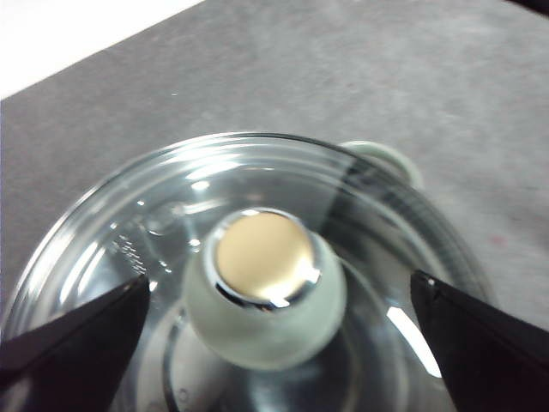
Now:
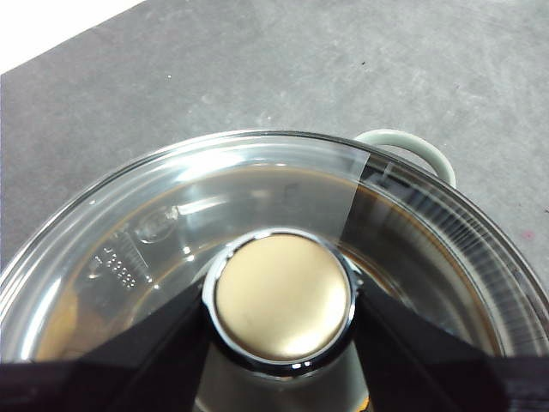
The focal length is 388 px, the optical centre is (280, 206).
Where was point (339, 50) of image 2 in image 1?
[328, 73]
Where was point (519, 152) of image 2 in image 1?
[488, 165]
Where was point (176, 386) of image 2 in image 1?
on the gripper
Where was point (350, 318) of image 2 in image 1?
moved
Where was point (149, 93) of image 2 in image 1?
[156, 109]
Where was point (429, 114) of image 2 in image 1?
[408, 131]
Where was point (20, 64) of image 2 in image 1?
[37, 81]
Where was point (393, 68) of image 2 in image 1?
[377, 90]
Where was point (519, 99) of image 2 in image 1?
[490, 119]
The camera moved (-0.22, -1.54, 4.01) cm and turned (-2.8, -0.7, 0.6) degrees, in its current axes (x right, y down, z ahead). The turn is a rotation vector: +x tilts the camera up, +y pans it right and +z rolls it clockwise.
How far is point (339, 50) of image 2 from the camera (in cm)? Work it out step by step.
Match in image 1: (328, 73)
Lens distortion: small
Corrected for the turn = (328, 73) rotated by (2.8, 0.7, -0.6) degrees = (332, 51)
Shift in x = 332 - 339 = -7 px, too small to triangulate
Estimated depth ≈ 48.6 cm
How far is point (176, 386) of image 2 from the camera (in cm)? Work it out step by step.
Match in image 1: it moves with the camera, so can't triangulate
Estimated depth ≈ 9.3 cm
